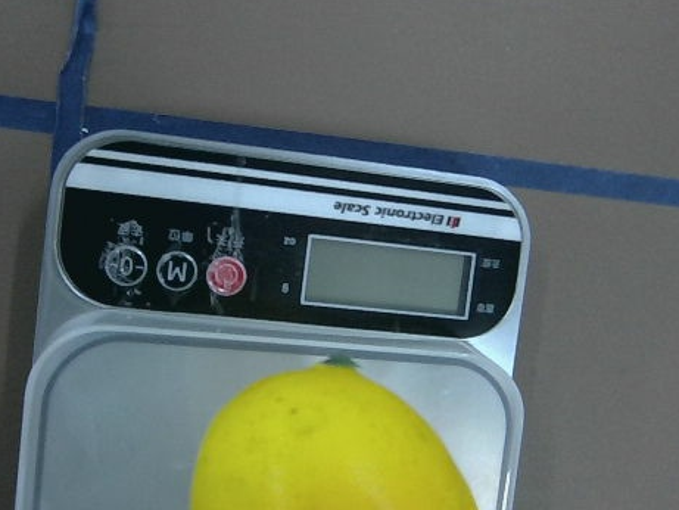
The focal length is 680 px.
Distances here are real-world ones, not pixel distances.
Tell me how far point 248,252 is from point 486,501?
0.106m

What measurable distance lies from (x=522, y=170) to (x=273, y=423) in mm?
135

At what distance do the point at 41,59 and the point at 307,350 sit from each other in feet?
0.392

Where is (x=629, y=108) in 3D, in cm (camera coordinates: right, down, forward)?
(10.3, -5.2, 25.2)

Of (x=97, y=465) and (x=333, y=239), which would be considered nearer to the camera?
(x=97, y=465)

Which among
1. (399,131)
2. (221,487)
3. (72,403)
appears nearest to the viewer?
(221,487)

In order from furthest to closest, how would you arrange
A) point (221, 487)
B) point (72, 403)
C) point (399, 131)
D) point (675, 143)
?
point (675, 143)
point (399, 131)
point (72, 403)
point (221, 487)

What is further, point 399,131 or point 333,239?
point 399,131

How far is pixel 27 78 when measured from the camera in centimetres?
20.3

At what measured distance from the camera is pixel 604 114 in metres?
0.250

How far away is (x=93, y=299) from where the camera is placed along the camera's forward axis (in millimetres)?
193

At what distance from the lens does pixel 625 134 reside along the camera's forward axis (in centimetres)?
25.2

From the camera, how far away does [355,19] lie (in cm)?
22.6

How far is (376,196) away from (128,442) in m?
0.102

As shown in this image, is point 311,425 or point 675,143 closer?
point 311,425

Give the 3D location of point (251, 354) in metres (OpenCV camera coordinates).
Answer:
(-0.025, 0.028, 0.192)

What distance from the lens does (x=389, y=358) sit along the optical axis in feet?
0.663

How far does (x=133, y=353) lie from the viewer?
0.183 metres

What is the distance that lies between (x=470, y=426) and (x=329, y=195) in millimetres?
82

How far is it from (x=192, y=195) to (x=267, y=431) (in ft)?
0.249

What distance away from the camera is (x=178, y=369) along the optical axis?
18.6cm

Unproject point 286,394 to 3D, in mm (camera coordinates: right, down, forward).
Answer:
(-13, 34, 165)

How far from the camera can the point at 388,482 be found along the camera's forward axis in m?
0.152
